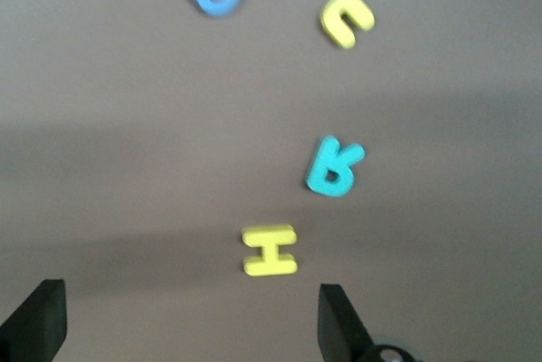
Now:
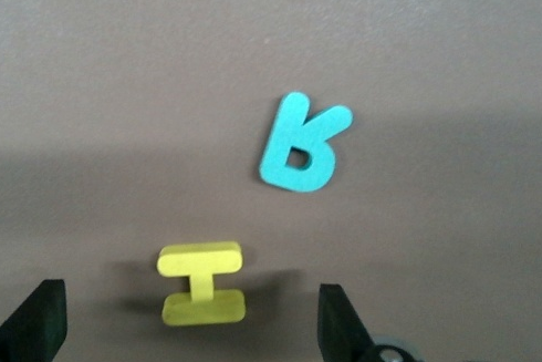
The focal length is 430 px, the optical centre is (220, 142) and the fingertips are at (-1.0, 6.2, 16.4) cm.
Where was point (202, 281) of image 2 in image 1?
[271, 249]
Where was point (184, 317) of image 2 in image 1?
[258, 270]
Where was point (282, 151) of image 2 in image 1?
[321, 171]
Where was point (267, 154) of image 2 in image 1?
[311, 172]
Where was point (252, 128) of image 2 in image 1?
[302, 156]
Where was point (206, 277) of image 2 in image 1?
[273, 247]
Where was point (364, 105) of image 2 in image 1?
[372, 144]
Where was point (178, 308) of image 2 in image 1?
[254, 265]
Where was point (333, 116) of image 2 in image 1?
[353, 151]
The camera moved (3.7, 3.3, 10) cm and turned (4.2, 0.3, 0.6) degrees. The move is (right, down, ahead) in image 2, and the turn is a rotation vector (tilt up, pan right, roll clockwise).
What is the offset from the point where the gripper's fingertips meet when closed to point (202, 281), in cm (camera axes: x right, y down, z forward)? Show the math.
In image 1: (271, 249)
Lens distortion: small
Without the rotation = (271, 249) rotated by (-4.2, -0.3, -0.6) degrees = (271, 283)
Disparity in x = 271 − 202 = 69 px
Pixels from centre = 271 − 220 = 51 px
Depth = (focal length × move right − pixels from centre × move ahead) ÷ disparity = (430 × 3.7 − 51 × 10) ÷ 69 = (1591 − 510) ÷ 69 = 1081 ÷ 69 = 15.7 cm
Right of the camera = (x − centre x) × depth ÷ focal length = (202 − 220) × 15.7 ÷ 430 = -0.7 cm
Down from the camera = (y − centre y) × depth ÷ focal length = (281 − 142) × 15.7 ÷ 430 = 5.1 cm
Offset = (right, down, depth) − fingertips = (-0.7, 5.1, 15.7) − (-1.0, 6.2, 16.4) = (0.3, -1.1, -0.7) cm
Would closing now pinch that exact spot? maybe
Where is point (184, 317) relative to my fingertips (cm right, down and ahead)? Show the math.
In image 1: (258, 270)
Lens distortion: small
Without the rotation = (258, 270) rotated by (-4.2, -0.3, -0.6) degrees = (258, 305)
Disparity in x = 258 − 184 = 74 px
Pixels from centre = 258 − 220 = 38 px
Depth = (focal length × move right − pixels from centre × move ahead) ÷ disparity = (430 × 3.7 − 38 × 10) ÷ 74 = (1591 − 380) ÷ 74 = 1211 ÷ 74 = 16.4 cm
Right of the camera = (x − centre x) × depth ÷ focal length = (184 − 220) × 16.4 ÷ 430 = -1.4 cm
Down from the camera = (y − centre y) × depth ÷ focal length = (317 − 142) × 16.4 ÷ 430 = 6.7 cm
Offset = (right, down, depth) − fingertips = (-1.4, 6.7, 16.4) − (-1.0, 6.2, 16.4) = (-0.4, 0.5, 0.0) cm
Would closing now pinch that exact spot? yes
